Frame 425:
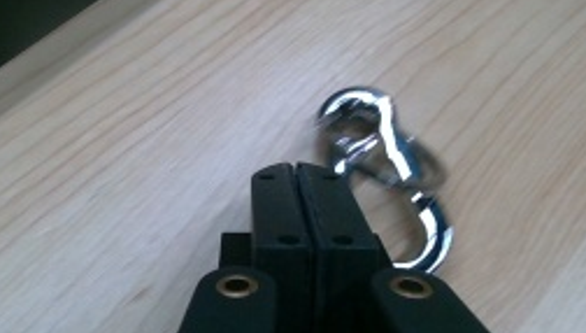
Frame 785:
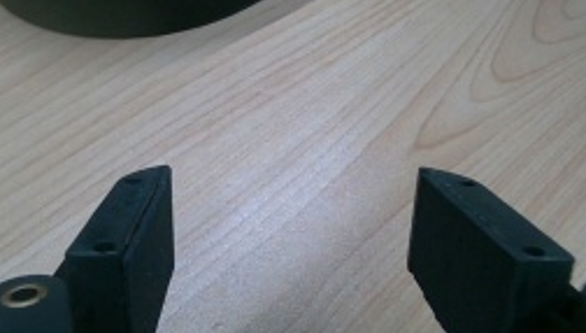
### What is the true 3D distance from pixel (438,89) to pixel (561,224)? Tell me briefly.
About 59 mm.

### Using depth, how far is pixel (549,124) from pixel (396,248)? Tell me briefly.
Roughly 73 mm in a straight line.

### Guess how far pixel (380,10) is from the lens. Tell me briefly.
209 mm or so.

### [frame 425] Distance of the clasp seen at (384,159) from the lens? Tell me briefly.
Maybe 119 mm.

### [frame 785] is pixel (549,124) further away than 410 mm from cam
nope

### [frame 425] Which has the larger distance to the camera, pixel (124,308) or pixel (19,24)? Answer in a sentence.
Pixel (19,24) is farther.

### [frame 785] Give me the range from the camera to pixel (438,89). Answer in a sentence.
The camera is 181 mm from pixel (438,89).

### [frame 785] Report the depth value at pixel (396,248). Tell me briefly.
142 mm, roughly.

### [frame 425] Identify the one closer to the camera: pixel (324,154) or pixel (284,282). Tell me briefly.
Pixel (284,282).

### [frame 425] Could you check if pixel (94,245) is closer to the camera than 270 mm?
yep

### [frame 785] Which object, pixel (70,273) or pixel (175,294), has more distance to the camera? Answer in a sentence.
Pixel (175,294), it's more distant.

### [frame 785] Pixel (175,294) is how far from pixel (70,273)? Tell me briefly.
roughly 64 mm

